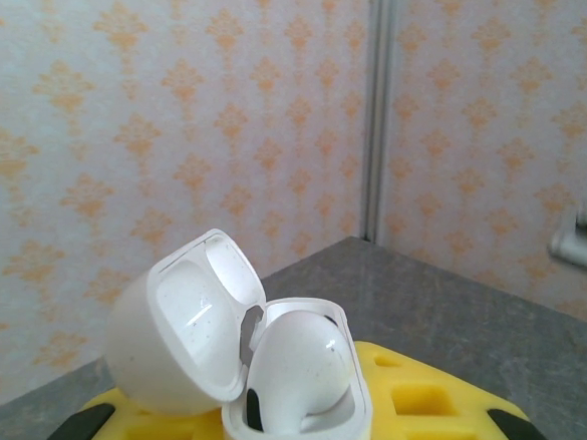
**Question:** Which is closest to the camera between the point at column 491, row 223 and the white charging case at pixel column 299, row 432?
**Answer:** the white charging case at pixel column 299, row 432

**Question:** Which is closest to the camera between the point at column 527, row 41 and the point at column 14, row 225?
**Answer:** the point at column 14, row 225

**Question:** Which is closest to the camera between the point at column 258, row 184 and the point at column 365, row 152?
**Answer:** the point at column 258, row 184

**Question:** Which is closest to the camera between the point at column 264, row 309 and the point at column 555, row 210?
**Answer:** the point at column 264, row 309

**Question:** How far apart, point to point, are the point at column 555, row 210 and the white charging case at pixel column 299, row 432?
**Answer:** 71.4 centimetres

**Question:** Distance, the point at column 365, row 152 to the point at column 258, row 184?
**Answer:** 28.7 centimetres

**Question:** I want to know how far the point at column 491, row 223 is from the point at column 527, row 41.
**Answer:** 30.2 centimetres

